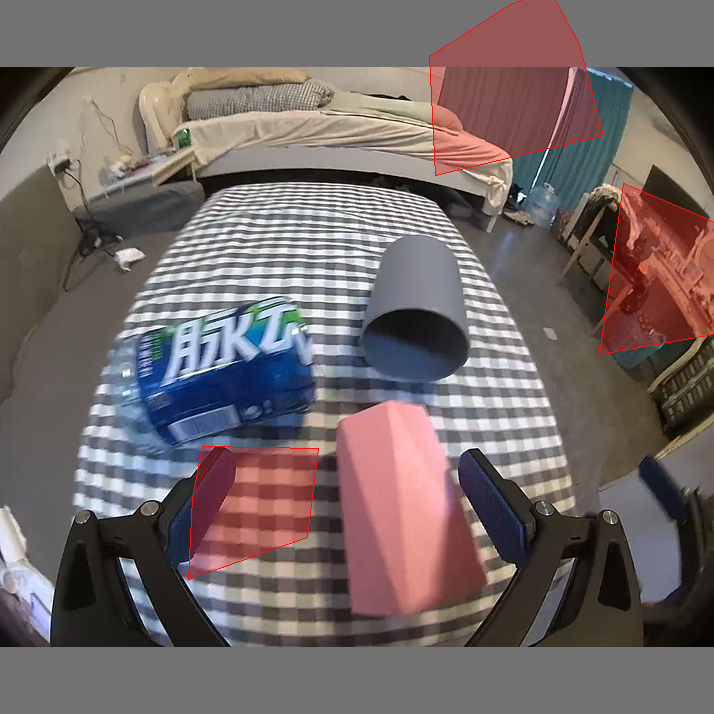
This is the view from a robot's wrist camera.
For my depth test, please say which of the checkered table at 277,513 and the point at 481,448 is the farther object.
point at 481,448
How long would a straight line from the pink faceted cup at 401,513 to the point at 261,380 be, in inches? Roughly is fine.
3
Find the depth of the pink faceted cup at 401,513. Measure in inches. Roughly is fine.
4
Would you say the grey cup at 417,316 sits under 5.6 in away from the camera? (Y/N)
N
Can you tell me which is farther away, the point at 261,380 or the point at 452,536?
point at 261,380
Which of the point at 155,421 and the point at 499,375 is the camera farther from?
point at 499,375
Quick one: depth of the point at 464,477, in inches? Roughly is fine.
4
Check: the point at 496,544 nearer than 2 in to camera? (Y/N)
N
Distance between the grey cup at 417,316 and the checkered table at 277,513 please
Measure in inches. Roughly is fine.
7
